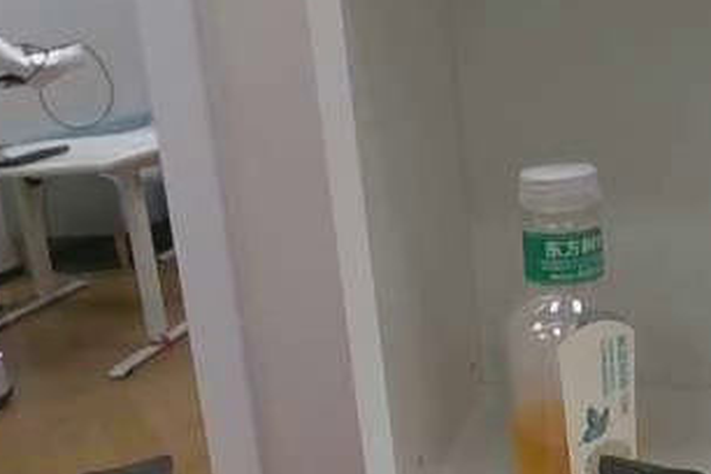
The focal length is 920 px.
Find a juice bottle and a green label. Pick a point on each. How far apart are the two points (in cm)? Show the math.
Juice bottle: at (572, 354), depth ~ 46.1 cm
Green label: at (556, 256), depth ~ 46.4 cm
Difference in the image plane ~ 5.0 cm
Depth difference = 46.4 - 46.1 = 0.3 cm
Total distance = sqrt(difference in the image plane**2 + depth difference**2) = sqrt(5.0**2 + 0.3**2) = 5.0 cm
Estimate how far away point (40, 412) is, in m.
2.878
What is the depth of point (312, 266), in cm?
76.9
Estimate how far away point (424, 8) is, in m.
0.600
